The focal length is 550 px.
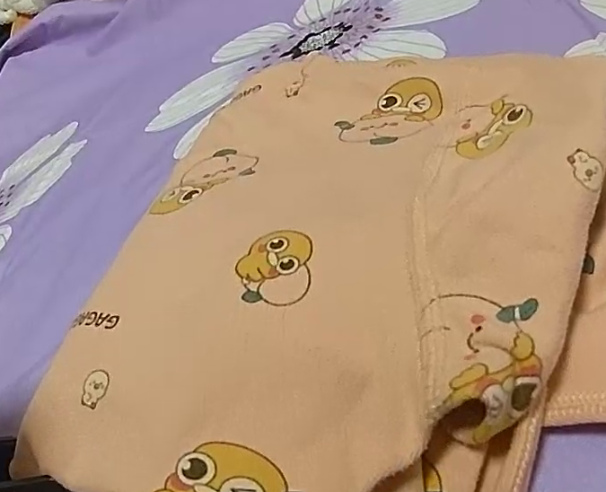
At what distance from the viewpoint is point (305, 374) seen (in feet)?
0.443

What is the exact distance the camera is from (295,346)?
0.140m

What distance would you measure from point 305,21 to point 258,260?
1.091 ft

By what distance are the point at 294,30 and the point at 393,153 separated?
0.267 m

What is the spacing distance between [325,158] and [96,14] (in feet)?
1.759

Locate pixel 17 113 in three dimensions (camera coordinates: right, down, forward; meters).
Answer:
(-0.335, -0.172, 0.580)

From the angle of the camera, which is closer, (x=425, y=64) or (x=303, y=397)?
(x=303, y=397)

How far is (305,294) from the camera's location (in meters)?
0.148

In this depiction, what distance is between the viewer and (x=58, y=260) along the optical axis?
0.985ft

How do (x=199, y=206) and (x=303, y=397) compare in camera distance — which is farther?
(x=199, y=206)

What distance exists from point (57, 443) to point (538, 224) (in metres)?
0.159

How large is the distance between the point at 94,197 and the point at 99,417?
0.218m

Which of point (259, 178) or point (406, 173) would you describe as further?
point (259, 178)

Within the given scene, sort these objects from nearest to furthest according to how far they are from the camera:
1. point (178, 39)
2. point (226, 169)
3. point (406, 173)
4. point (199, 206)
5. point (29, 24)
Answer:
point (406, 173)
point (199, 206)
point (226, 169)
point (178, 39)
point (29, 24)

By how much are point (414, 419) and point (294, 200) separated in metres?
0.094

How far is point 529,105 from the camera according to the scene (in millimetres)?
181

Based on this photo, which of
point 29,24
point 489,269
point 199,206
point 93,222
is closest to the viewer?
point 489,269

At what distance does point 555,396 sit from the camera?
0.121 metres

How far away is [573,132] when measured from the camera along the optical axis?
149mm

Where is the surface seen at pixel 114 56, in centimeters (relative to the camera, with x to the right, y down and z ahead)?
(-21.3, -22.2, 57.6)

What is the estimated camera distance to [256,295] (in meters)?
0.155

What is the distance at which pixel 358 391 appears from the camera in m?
0.124

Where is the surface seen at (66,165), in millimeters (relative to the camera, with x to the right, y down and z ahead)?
(-187, -71, 411)
